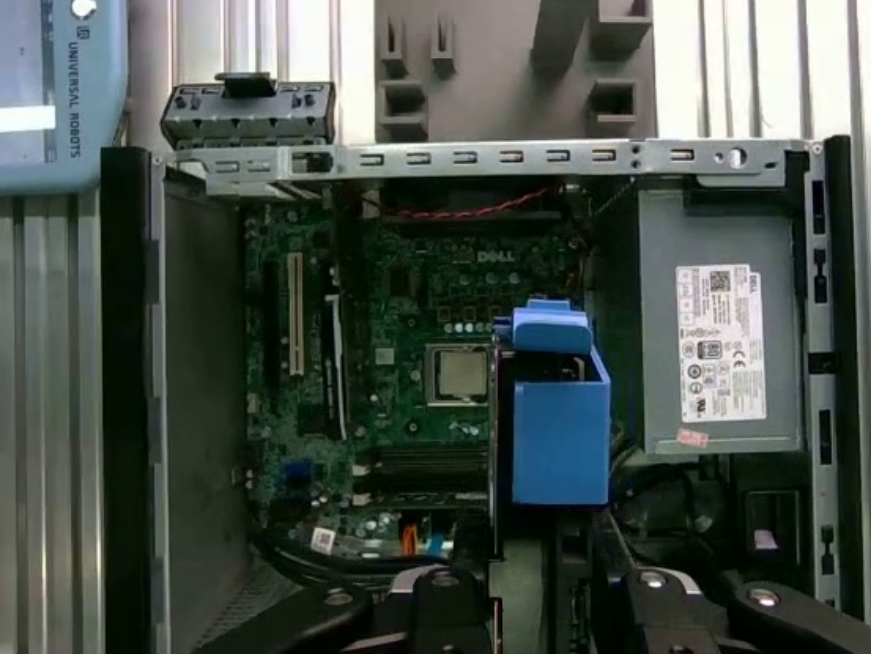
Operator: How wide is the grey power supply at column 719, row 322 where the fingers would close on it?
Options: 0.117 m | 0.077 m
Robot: 0.077 m
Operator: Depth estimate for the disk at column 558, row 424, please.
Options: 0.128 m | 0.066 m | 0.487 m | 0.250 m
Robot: 0.128 m
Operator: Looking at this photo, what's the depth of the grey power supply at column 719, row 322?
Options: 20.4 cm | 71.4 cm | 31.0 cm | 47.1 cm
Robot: 31.0 cm
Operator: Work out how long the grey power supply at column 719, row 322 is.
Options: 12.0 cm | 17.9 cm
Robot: 12.0 cm
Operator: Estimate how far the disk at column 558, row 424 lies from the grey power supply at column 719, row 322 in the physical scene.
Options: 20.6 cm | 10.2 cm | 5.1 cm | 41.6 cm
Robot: 20.6 cm
